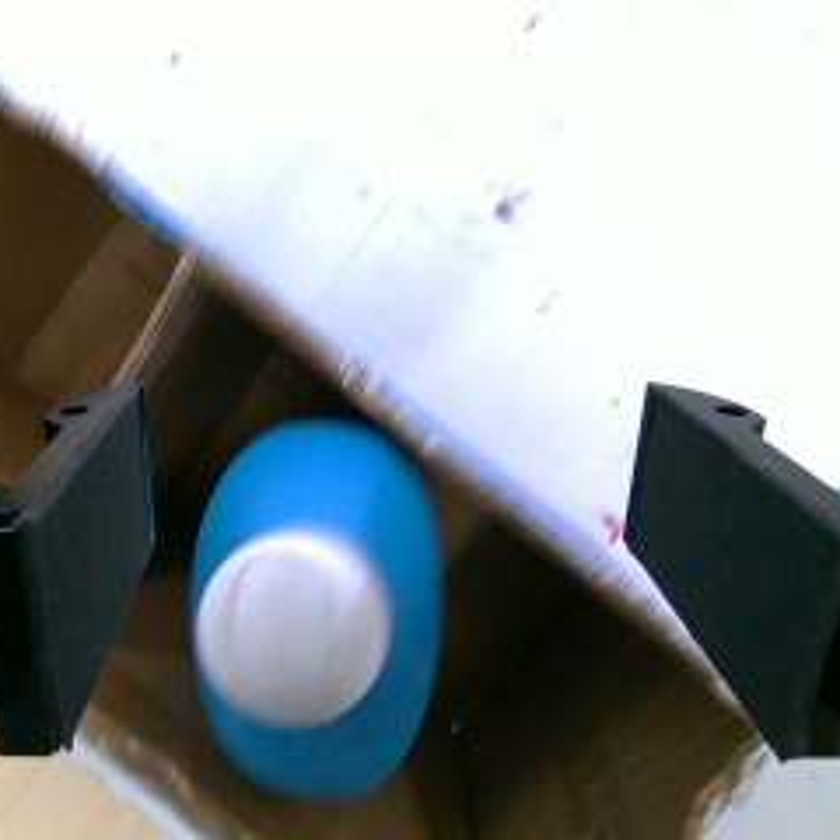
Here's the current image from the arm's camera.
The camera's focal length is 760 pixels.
Q1. gripper aperture needed for the white cap located at (292, 610)? A rough figure will do.
A1. approx. 33mm

